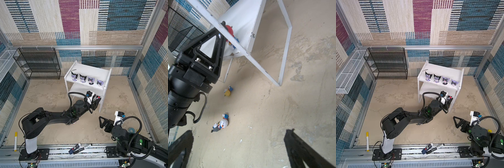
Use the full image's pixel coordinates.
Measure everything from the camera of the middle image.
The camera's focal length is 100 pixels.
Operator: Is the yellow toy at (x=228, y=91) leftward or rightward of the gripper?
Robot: left
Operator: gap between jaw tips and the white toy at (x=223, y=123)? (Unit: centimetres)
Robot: 26.6
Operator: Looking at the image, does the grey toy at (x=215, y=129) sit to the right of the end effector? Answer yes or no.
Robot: No.
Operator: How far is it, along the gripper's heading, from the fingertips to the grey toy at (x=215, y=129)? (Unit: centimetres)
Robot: 18.8
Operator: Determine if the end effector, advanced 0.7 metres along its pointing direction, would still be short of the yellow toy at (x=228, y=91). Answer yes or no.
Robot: No.
